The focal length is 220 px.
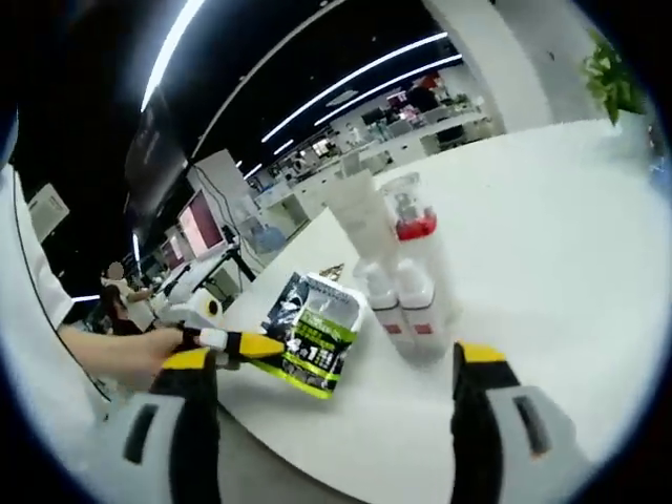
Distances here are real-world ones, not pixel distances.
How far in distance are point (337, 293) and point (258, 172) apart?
5578 millimetres

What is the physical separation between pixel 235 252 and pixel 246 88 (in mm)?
3541

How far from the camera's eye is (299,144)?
16.452 feet

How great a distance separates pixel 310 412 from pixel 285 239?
3715 millimetres

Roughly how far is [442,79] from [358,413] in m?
5.81

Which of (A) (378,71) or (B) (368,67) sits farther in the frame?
(A) (378,71)

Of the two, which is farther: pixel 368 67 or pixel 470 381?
pixel 368 67

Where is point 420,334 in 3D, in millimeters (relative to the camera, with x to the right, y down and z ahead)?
(80, 77, 182)

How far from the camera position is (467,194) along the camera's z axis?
43.9 cm

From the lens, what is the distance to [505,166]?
17.48 inches

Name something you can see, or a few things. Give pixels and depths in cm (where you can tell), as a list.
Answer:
- white tube [362,221]: 20.9 cm
- green plant [615,80]
- red band [410,226]

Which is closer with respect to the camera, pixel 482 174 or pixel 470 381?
pixel 470 381

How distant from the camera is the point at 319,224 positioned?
87.3cm

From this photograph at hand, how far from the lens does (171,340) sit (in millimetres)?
208

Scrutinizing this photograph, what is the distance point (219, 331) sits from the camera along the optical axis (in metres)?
0.21

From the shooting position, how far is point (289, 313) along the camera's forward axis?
10.11 inches

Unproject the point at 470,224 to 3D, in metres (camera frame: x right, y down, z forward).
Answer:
(0.251, -0.049, 0.346)

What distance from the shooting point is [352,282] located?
400mm
